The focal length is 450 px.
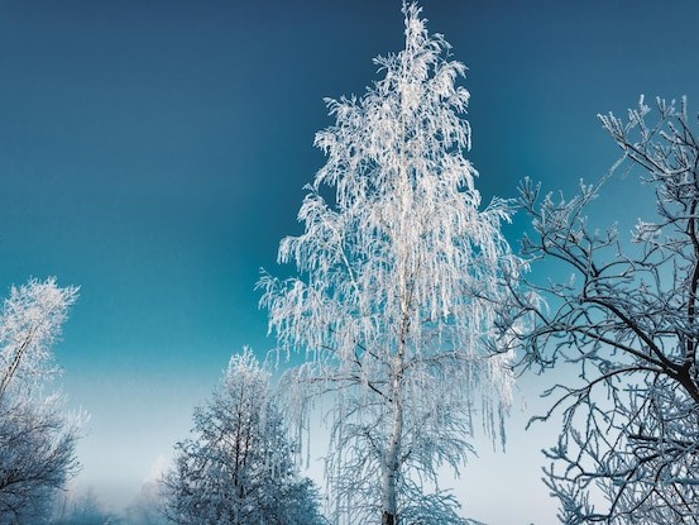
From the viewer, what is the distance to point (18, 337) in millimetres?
11620

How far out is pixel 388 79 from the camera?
7780mm

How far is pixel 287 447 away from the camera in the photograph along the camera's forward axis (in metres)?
10.4

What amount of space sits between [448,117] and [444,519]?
6.01m

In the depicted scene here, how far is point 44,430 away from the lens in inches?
496

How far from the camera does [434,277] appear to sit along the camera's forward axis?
6.47 metres

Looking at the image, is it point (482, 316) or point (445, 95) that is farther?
point (445, 95)

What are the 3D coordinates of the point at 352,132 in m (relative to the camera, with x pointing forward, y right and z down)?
(7.65, 0.04, -2.23)

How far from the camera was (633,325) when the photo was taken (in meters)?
2.49

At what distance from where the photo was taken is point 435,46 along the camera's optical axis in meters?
7.74

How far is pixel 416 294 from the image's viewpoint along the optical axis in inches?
262

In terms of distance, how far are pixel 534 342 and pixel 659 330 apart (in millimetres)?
651

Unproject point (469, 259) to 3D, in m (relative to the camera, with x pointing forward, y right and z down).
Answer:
(6.55, 1.75, -0.04)

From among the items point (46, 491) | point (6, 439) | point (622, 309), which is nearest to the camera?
point (622, 309)

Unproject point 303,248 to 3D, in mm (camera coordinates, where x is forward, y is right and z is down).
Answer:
(7035, -720, -220)

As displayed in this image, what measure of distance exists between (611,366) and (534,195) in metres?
1.28

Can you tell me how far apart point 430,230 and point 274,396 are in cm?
343

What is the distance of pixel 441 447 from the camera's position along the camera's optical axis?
228 inches

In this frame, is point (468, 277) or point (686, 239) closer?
point (686, 239)

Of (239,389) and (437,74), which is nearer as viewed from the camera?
(437,74)

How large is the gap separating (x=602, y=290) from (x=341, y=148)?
5471mm

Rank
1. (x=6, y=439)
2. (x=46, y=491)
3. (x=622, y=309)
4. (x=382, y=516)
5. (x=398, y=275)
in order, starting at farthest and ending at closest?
(x=46, y=491)
(x=6, y=439)
(x=398, y=275)
(x=382, y=516)
(x=622, y=309)

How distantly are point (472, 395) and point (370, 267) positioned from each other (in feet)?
7.83
